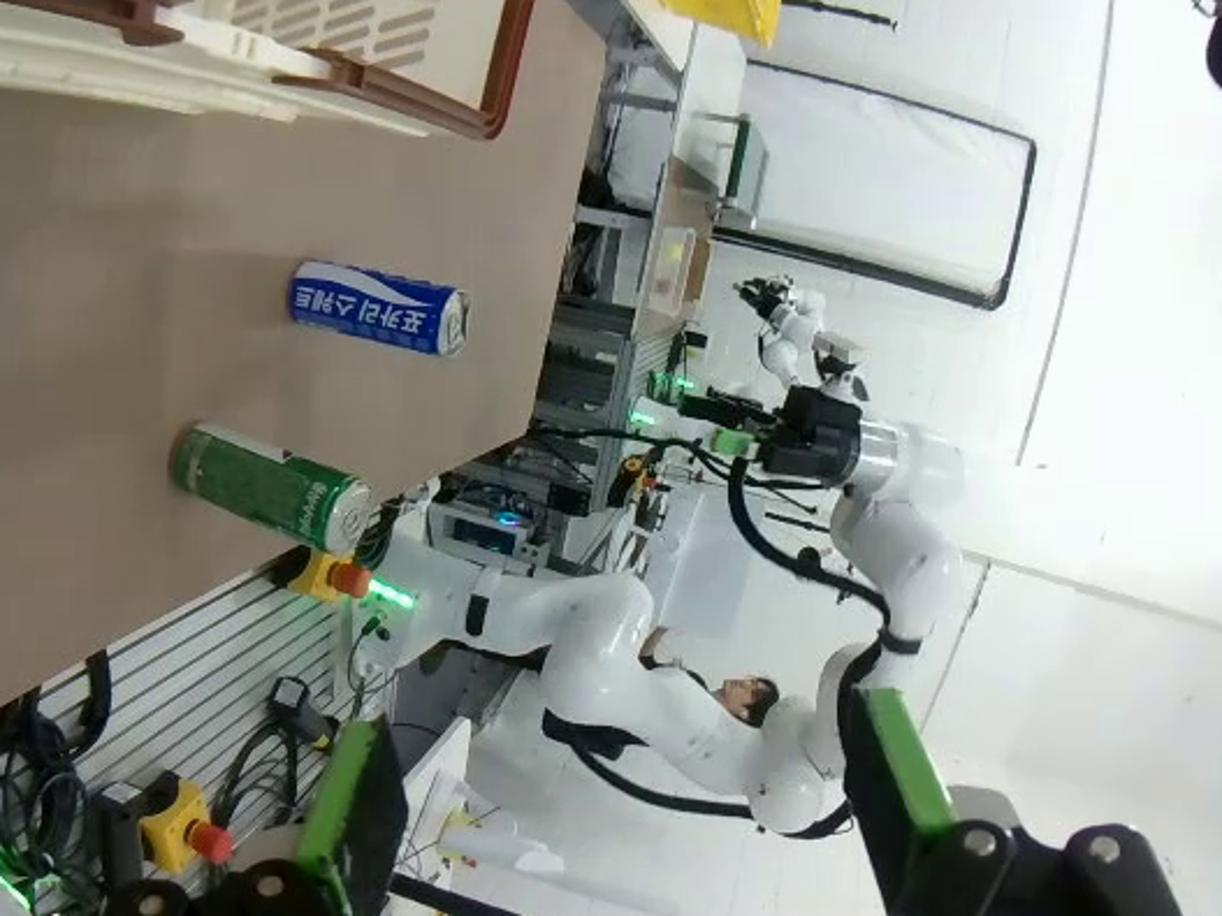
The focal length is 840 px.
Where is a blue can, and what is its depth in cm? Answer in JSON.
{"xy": [379, 311], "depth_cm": 58.1}
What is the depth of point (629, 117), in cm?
409.2
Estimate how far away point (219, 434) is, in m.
0.523
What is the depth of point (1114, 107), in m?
3.502
